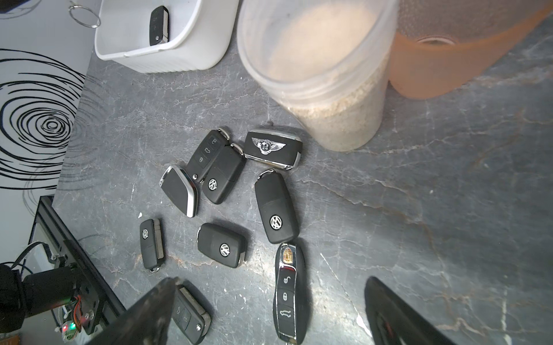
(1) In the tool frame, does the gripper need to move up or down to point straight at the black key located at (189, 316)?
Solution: Down.
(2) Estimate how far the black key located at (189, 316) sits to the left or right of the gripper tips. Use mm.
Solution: Left 96 millimetres.
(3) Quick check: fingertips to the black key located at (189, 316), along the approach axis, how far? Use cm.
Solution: About 6.8 centimetres.
